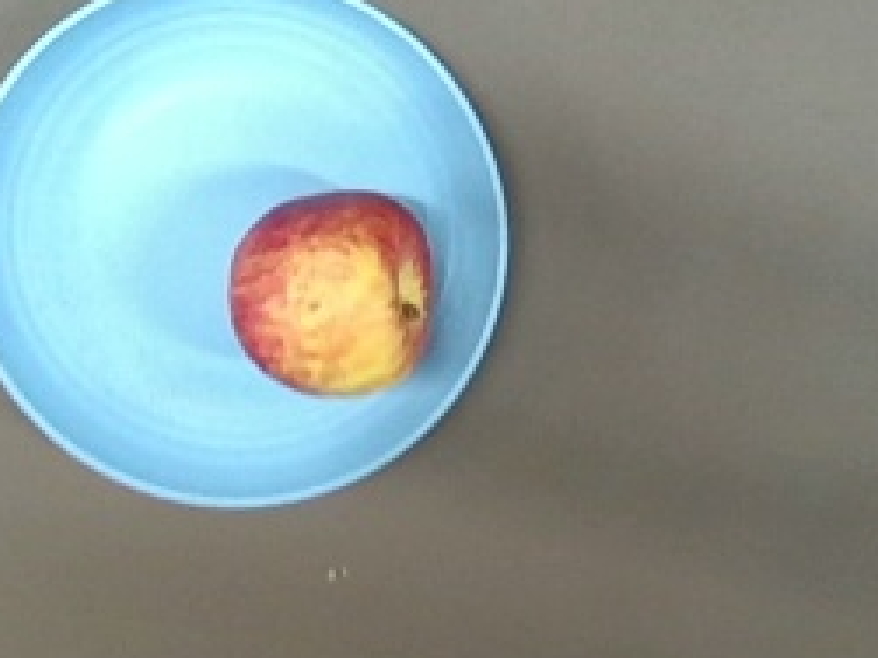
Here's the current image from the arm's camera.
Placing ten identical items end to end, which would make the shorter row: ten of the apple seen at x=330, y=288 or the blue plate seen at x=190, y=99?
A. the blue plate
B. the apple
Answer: B
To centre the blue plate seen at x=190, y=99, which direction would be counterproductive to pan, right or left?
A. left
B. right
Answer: B
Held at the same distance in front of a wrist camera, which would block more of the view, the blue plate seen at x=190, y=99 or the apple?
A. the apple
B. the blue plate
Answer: B
